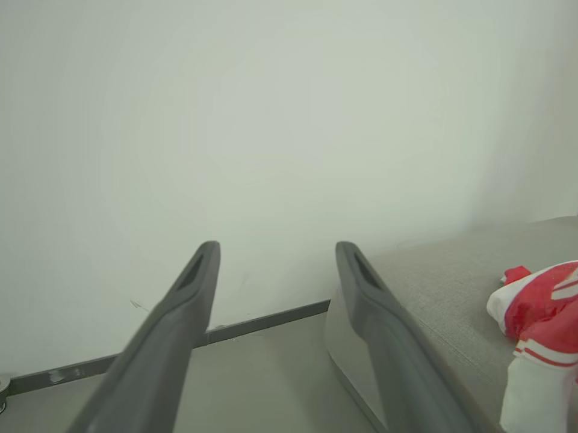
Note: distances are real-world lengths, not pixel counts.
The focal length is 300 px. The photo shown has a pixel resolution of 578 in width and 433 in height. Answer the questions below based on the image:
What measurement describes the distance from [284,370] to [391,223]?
0.593 meters

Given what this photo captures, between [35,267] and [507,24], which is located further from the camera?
[507,24]

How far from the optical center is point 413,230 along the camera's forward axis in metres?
1.085

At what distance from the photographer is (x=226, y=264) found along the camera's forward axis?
816mm

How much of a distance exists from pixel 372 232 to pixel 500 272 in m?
0.439

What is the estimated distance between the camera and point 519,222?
4.435 ft

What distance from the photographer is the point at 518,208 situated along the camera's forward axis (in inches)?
52.29

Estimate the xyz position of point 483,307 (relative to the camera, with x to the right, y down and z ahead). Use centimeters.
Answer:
(33.7, 15.8, 49.7)

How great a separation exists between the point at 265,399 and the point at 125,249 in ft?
1.691

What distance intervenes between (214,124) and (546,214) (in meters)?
1.660

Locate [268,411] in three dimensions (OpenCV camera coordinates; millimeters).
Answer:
(-50, 483, 697)

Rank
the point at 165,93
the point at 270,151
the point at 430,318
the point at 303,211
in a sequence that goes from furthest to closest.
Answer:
the point at 303,211 > the point at 270,151 > the point at 165,93 > the point at 430,318

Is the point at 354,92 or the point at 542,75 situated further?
the point at 542,75

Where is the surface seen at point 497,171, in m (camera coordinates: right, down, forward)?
(0.822, -0.180, 1.155)

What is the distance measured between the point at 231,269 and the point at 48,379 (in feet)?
1.809

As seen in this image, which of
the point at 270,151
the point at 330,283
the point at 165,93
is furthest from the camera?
the point at 330,283

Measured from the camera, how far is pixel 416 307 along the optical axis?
0.527 meters

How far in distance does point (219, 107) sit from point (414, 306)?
1.897 feet

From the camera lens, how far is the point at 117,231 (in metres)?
0.669

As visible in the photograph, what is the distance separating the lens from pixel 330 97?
761 mm

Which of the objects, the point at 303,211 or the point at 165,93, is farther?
the point at 303,211

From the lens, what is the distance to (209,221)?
751mm

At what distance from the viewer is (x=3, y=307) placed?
24.35 inches
